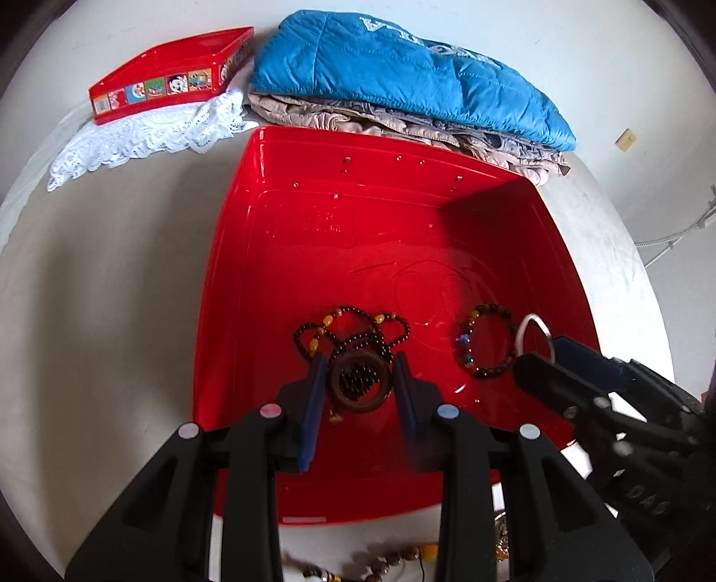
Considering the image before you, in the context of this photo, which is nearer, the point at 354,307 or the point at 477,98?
the point at 354,307

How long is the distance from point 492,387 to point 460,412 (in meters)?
0.13

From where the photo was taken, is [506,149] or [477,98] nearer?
[477,98]

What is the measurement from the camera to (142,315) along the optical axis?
0.15 meters

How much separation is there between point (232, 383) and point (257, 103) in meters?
0.30

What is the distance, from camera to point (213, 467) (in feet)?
0.21

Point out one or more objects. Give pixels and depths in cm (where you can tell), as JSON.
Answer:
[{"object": "dark bead necklace", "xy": [354, 334]}, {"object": "brown ring", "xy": [360, 402]}, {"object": "red bin", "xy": [233, 278], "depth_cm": 15.1}]

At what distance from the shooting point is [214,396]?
0.354 ft

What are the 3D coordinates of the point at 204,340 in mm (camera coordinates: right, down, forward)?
(-63, 19, 98)

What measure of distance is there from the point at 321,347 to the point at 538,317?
18.6 centimetres

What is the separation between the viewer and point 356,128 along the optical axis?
268 millimetres

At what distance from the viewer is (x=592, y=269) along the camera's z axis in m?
0.29

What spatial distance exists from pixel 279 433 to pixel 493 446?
6.5 cm

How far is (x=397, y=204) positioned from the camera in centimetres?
24.2

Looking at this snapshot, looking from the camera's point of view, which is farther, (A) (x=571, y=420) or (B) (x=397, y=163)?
(B) (x=397, y=163)

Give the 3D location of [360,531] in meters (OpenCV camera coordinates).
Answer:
(0.001, 0.146, 0.123)

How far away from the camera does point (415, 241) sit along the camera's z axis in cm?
22.8

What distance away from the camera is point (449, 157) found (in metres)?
0.20
